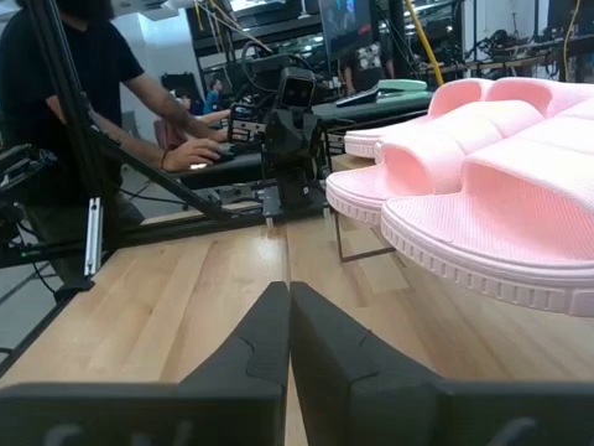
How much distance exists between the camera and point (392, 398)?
49 mm

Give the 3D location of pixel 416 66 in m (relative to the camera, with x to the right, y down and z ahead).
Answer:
(0.325, -0.431, 1.140)

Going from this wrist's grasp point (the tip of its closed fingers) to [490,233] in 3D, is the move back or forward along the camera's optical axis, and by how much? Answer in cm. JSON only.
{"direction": "forward", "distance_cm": 6.9}

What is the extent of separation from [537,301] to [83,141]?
2.459 feet

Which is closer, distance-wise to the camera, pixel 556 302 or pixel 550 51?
pixel 556 302

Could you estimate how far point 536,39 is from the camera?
4.364 meters

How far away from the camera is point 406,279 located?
49.7 centimetres

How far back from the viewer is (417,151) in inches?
9.80

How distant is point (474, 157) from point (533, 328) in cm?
24.6

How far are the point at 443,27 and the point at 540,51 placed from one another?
1.171 m

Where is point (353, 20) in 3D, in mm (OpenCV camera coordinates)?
(145, -531, 1070)

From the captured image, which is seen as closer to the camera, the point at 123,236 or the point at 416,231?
the point at 416,231

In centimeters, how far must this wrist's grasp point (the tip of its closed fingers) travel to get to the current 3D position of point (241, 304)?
40.1

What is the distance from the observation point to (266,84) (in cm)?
62.8

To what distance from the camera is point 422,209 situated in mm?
197

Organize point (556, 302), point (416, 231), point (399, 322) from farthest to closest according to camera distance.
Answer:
point (399, 322), point (416, 231), point (556, 302)

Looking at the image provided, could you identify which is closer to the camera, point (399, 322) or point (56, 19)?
point (399, 322)

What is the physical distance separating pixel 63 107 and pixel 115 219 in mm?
227

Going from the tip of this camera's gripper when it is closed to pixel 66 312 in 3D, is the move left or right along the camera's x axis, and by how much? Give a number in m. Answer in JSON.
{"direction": "left", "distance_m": 0.329}

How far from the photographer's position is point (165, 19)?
503.4 cm

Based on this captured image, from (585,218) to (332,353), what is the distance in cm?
12.7

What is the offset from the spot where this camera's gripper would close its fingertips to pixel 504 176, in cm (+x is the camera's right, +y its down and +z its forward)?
(9.2, -4.0, 7.8)

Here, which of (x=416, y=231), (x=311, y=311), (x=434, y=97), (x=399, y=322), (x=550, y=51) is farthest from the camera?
(x=550, y=51)

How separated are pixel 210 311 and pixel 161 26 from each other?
5.540 meters

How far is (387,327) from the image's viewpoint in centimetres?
41.1

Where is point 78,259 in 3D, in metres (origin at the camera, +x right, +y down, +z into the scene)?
(-0.434, 0.073, 0.751)

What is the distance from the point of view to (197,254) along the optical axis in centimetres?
67.4
